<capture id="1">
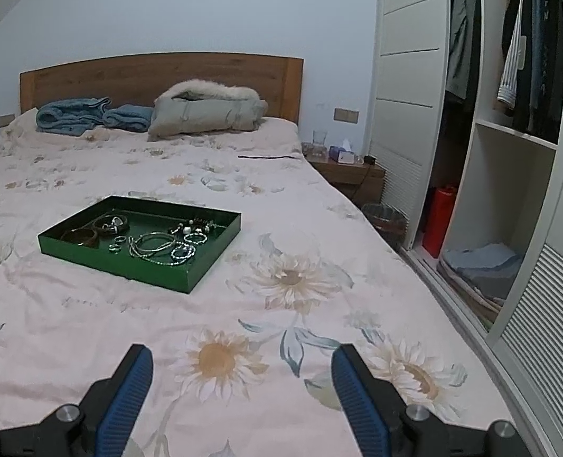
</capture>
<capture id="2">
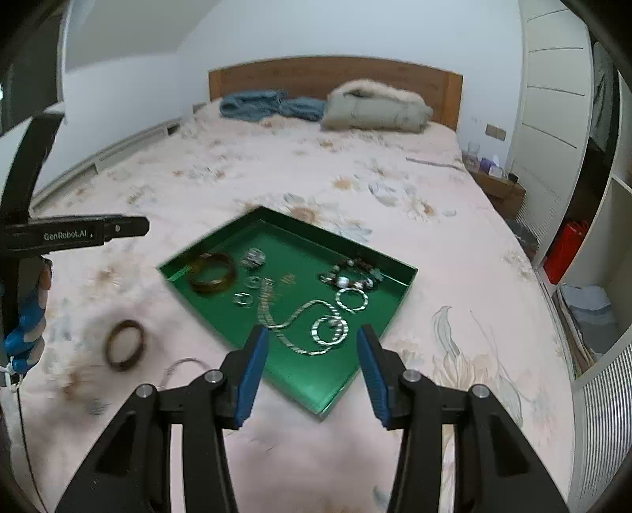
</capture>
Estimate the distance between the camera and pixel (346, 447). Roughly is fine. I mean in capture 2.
The distance from the camera to pixel (346, 447) comes out to 17 cm.
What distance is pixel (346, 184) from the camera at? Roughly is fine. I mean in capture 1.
Pixel (346, 184) is at a depth of 179 cm.
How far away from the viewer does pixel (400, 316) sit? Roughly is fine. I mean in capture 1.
The estimated depth of pixel (400, 316) from the camera is 40 cm.
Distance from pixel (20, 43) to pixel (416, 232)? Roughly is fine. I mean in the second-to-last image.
Straight-line distance, pixel (416, 232) to pixel (20, 43): 281 cm.
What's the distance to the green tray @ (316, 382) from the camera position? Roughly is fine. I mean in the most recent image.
Relative to the camera, the green tray @ (316, 382) sits at a depth of 23 cm.
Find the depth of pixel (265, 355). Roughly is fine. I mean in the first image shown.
The depth of pixel (265, 355) is 31 cm.
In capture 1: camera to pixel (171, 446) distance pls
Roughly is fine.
The z-distance from the camera to pixel (171, 446) is 21 cm.
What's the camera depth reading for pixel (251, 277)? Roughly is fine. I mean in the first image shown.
From where the picture was taken, pixel (251, 277) is about 45 cm away.
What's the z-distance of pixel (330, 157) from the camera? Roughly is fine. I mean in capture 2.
The estimated depth of pixel (330, 157) from the camera is 76 cm.
